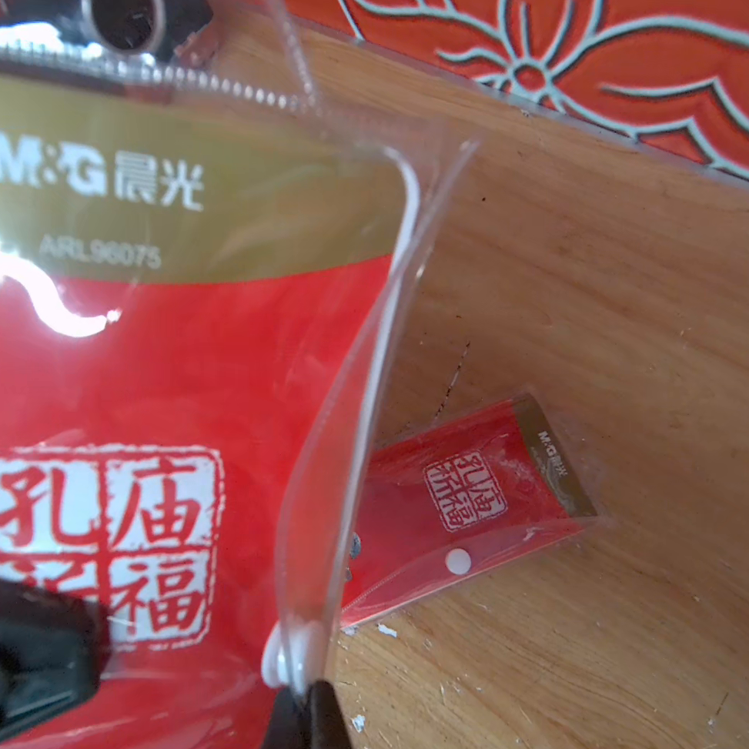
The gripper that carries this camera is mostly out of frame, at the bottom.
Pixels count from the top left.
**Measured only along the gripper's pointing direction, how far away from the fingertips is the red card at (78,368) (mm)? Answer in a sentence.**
Measured along the approach axis, the fingertips are short of the red card at (78,368) by 9mm.

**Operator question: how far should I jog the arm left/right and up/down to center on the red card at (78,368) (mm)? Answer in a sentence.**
Lining the jaws up with the red card at (78,368) requires a translation of 35mm to the left and 59mm up.

